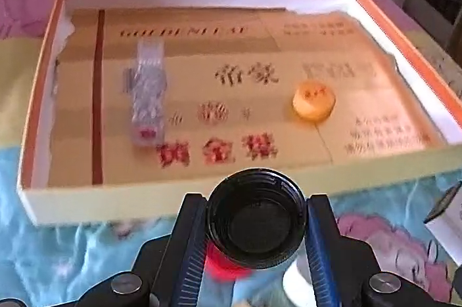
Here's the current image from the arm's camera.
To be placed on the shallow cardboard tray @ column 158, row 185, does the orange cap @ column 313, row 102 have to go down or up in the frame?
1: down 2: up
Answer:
1: down
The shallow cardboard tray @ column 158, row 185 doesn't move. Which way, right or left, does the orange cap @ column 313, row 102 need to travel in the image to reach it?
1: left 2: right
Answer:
1: left
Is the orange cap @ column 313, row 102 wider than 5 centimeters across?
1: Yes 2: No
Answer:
2: No
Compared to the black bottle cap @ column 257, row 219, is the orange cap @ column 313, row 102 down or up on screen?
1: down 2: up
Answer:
2: up
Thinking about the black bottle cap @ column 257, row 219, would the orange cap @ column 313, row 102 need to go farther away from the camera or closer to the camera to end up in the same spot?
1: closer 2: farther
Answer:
1: closer
